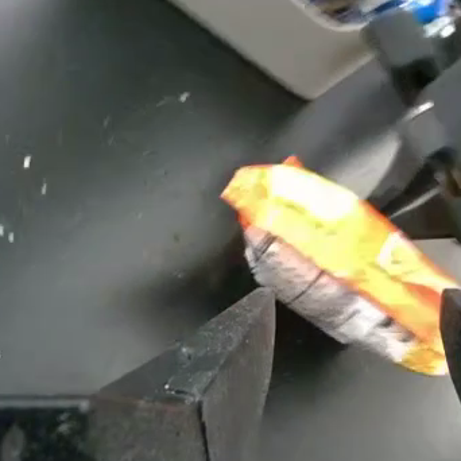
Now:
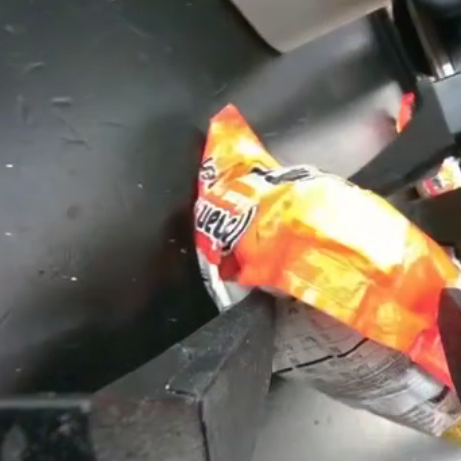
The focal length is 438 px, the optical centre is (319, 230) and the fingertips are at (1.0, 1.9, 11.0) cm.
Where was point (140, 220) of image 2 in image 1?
[218, 237]
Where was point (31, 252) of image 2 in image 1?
[156, 262]
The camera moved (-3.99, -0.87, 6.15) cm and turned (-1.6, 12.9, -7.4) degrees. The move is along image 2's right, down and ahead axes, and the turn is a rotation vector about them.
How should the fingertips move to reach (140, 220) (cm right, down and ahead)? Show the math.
In image 1: (218, 237)
Lens distortion: small
Corrected for the turn = (218, 237) rotated by (1.6, -12.9, 7.4) degrees = (107, 204)
Parallax in x = 107 - 140 = -33 px
Pixels from centre = 107 - 319 = -212 px
Depth = (focal length · move right - pixels from centre · move ahead) / parallax = (438 · (-3.99) - (-212) · 6.15) / (-33) = (-1747.62 - (-1303.8)) / (-33) = -443.82 / (-33) = 13.4 cm
Right of the camera = (x - centre x) · depth / focal length = (140 - 319) · 13.4 / 438 = -5.5 cm
Down from the camera = (y - centre y) · depth / focal length = (220 - 230) · 13.4 / 438 = -0.3 cm
Offset = (right, down, depth) - fingertips = (-5.5, -0.3, 13.4) - (1.0, 1.9, 11.0) = (-6.5, -2.2, 2.4) cm
Between the fingers? no
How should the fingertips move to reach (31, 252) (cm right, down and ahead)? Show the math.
In image 1: (156, 262)
Lens distortion: small
Corrected for the turn = (156, 262) rotated by (1.6, -12.9, 7.4) degrees = (29, 222)
Parallax in y = 222 - 252 = -30 px
Pixels from centre = 222 - 230 = -8 px
Depth = (focal length · move down - pixels from centre · move ahead) / parallax = (438 · (-0.87) - (-8) · 6.15) / (-30) = (-381.06 - (-49.2)) / (-30) = -331.86 / (-30) = 11.1 cm
Right of the camera = (x - centre x) · depth / focal length = (31 - 319) · 11.1 / 438 = -7.3 cm
Down from the camera = (y - centre y) · depth / focal length = (252 - 230) · 11.1 / 438 = 0.6 cm
Offset = (right, down, depth) - fingertips = (-7.3, 0.6, 11.1) - (1.0, 1.9, 11.0) = (-8.3, -1.3, 0.1) cm
Between the fingers? no
